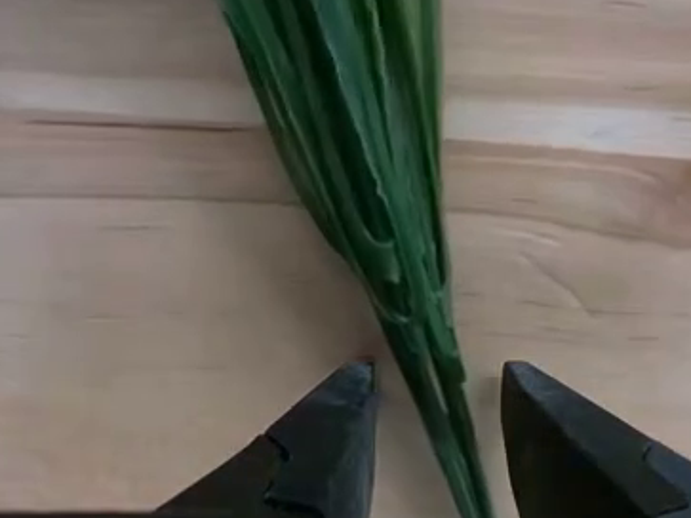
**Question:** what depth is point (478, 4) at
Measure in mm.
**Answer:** 98 millimetres

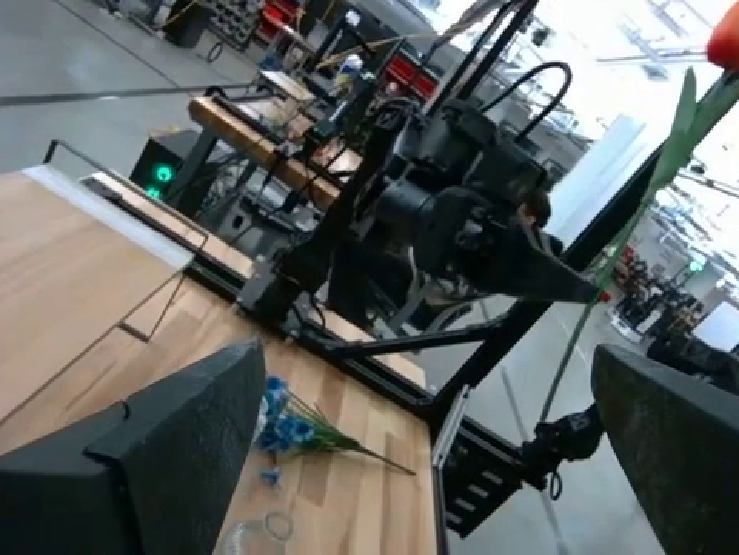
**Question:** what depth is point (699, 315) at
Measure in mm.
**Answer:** 4486 millimetres

